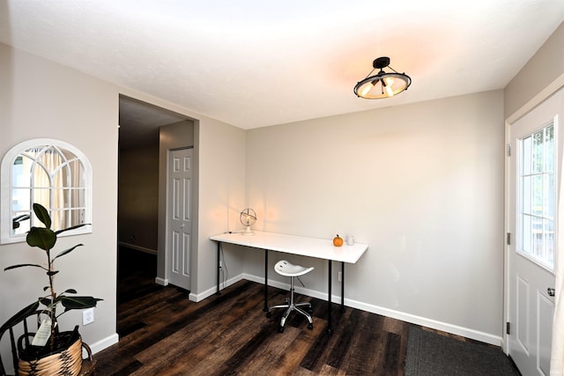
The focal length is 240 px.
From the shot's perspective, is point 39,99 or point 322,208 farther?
point 322,208

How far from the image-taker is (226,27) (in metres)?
1.48

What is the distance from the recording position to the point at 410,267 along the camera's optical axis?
2697 mm

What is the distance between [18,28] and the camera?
1.52m

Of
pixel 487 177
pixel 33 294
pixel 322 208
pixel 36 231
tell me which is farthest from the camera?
pixel 322 208

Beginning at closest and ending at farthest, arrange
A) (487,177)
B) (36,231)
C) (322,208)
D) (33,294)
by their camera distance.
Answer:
(36,231) < (33,294) < (487,177) < (322,208)

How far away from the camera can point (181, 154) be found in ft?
11.6

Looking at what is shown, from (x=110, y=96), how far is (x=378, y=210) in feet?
10.1

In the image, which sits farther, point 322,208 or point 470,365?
point 322,208

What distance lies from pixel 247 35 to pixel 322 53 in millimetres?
556

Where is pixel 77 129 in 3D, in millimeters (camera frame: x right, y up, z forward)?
(-1763, 510, 2047)

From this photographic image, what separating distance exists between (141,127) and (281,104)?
8.28ft

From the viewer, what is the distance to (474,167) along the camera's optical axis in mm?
2408

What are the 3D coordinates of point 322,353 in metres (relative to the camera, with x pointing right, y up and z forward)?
(0.38, -1.53, 2.19)

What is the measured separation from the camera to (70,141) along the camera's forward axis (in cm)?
200

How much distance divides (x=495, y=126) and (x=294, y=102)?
203 cm

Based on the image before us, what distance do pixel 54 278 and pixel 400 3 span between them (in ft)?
10.1

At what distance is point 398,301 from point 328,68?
8.65 feet

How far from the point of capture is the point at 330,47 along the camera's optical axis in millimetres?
1661

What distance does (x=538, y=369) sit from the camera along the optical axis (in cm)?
165

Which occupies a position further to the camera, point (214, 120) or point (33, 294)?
point (214, 120)

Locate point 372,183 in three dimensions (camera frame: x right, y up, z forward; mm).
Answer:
(1115, 54, 2924)

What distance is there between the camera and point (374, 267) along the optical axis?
2.90 metres
